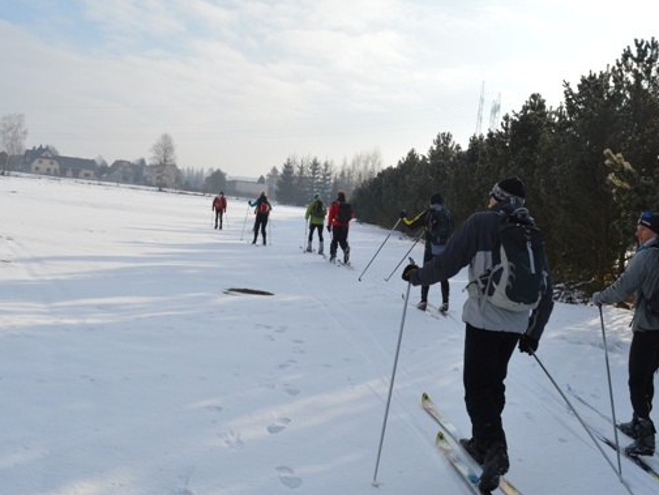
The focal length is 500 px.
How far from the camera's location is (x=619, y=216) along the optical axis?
1003 centimetres

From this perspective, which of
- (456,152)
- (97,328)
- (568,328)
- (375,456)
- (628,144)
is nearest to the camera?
(375,456)

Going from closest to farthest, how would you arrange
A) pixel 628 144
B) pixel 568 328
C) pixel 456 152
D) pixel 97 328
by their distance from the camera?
pixel 97 328 → pixel 568 328 → pixel 628 144 → pixel 456 152

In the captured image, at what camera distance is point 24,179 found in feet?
225

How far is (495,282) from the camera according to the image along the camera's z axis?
10.6 feet

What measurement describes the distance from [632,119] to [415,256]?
10.9m

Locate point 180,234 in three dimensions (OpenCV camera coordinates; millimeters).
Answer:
(-5897, -522, 20311)

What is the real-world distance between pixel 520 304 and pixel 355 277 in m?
9.06

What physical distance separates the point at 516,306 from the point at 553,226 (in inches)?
406

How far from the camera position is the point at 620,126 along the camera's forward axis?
394 inches

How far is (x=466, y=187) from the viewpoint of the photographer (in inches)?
904

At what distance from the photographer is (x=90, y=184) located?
264ft

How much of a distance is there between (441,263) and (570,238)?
896 centimetres

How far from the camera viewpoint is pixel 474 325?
11.0ft

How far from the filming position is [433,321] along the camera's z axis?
8042 mm

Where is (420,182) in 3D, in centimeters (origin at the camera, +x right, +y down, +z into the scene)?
(585, -416, 3150)

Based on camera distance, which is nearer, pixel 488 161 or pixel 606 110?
pixel 606 110

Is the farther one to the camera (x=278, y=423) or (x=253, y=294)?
(x=253, y=294)

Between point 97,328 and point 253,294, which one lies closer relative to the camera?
point 97,328

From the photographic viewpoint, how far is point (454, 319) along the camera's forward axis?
8.37 meters

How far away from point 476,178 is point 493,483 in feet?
58.6

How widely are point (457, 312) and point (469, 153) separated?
16509 mm

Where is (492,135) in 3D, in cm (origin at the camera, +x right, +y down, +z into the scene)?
(645, -443, 1933)
